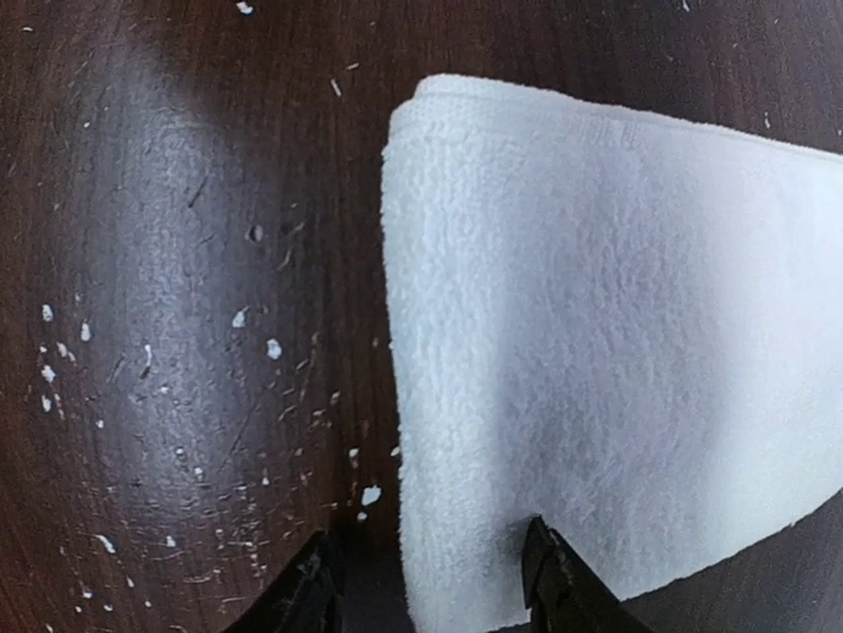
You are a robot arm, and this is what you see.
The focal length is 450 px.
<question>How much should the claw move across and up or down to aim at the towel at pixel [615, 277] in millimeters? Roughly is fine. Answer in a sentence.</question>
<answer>The sideways and vertical offset from the gripper's axis to the towel at pixel [615, 277] is 44 millimetres right and 54 millimetres up.</answer>
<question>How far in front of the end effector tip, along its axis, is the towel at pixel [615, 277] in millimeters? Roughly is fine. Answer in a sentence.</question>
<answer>Along the gripper's pointing direction, the towel at pixel [615, 277] lies ahead of the fingertips by 35 millimetres.</answer>
